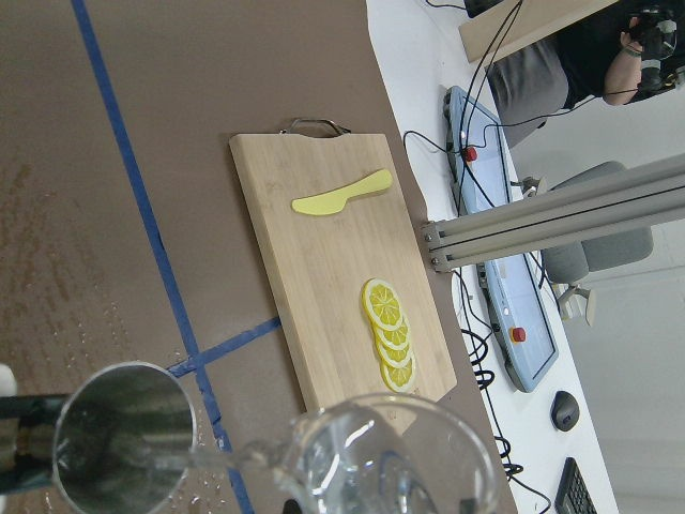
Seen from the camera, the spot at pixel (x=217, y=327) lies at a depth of 402 mm.
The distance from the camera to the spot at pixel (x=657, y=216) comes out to 496 mm.
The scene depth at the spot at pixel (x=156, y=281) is 372 mm.
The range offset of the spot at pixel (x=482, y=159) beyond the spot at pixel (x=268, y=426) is 632 mm.
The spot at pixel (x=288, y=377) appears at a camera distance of 447 mm.
